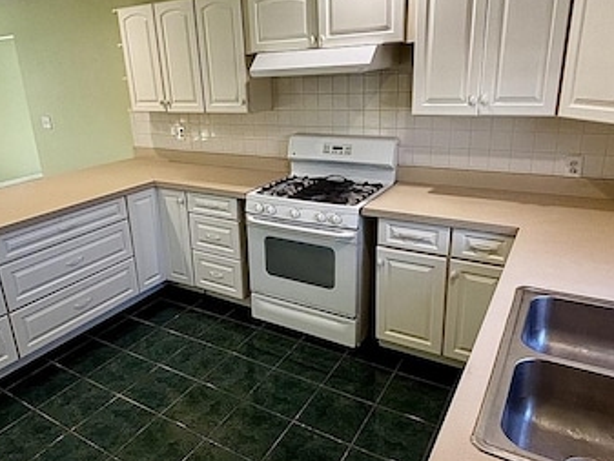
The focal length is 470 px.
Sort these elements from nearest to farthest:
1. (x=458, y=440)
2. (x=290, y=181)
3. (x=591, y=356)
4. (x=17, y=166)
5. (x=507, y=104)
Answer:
(x=458, y=440) < (x=591, y=356) < (x=507, y=104) < (x=290, y=181) < (x=17, y=166)

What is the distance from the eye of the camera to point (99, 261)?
114 inches

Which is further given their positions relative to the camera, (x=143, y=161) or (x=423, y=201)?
(x=143, y=161)

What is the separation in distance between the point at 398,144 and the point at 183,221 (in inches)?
58.5

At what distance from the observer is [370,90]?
2.79m

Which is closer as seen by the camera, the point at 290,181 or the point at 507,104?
the point at 507,104

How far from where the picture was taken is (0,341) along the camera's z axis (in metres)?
2.42

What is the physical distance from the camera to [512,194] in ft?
8.49

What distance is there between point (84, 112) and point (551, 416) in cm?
400

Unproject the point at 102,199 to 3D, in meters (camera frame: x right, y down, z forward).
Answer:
(-1.28, -0.20, 2.84)

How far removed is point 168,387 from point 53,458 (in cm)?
62

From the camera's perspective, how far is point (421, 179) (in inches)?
110

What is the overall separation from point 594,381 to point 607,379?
1.1 inches

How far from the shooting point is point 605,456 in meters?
1.23

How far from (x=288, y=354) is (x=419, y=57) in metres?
1.74

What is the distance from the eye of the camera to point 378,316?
264cm

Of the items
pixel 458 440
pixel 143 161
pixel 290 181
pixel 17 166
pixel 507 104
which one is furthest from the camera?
pixel 17 166

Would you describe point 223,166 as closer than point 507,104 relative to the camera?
No

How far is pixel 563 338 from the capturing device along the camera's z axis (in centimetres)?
155

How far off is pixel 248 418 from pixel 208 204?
1.34 m

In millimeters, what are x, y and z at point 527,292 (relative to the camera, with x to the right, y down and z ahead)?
(674, 190, 1540)

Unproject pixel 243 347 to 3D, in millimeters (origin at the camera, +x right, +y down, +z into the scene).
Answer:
(-397, 695, 2829)

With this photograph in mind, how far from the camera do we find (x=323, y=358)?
2727 mm
